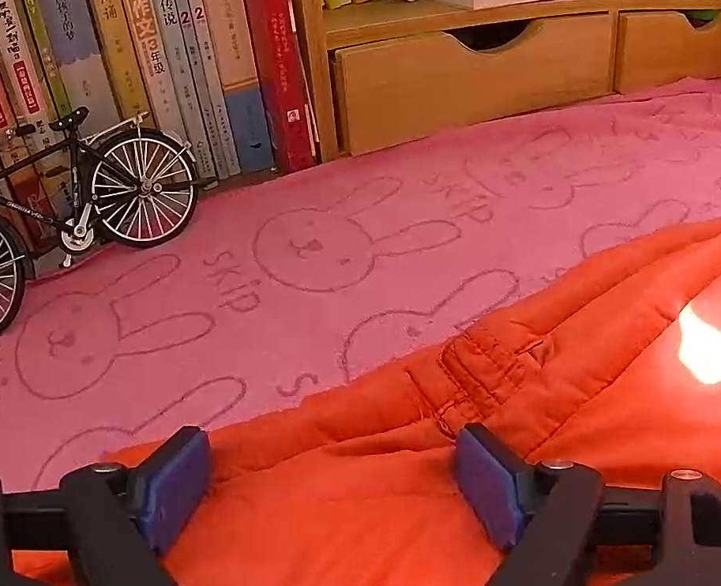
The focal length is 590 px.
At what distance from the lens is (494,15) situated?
1.149 feet

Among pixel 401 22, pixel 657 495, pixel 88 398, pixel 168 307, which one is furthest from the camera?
pixel 401 22

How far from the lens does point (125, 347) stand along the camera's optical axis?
0.260 metres

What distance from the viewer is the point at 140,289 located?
0.291 metres

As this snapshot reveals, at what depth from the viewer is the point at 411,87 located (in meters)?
0.350

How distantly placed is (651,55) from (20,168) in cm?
47.4

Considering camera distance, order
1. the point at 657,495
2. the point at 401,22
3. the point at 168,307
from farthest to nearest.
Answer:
the point at 401,22, the point at 168,307, the point at 657,495

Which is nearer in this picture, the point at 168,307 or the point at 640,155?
the point at 168,307

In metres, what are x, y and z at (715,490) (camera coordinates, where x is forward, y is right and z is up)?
(0.083, 0.061, -0.033)

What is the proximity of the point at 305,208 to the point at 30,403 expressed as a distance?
183 millimetres

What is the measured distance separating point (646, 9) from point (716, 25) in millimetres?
101

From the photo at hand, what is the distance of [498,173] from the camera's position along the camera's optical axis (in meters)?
0.348

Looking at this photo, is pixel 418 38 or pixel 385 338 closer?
pixel 385 338

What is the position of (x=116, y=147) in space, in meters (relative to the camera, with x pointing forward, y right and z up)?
(0.308, -0.138, 0.083)

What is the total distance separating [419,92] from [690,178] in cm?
18.7

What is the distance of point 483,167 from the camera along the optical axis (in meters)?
0.355

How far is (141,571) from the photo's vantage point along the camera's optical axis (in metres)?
0.067

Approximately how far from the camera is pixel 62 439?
0.719 ft

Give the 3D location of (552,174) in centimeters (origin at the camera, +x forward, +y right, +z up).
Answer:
(34.7, 11.9, 7.3)

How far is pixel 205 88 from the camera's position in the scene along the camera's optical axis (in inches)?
13.35

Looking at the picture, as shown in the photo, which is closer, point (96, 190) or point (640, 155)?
point (96, 190)

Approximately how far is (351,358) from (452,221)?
110 millimetres

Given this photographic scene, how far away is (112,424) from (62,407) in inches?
1.17
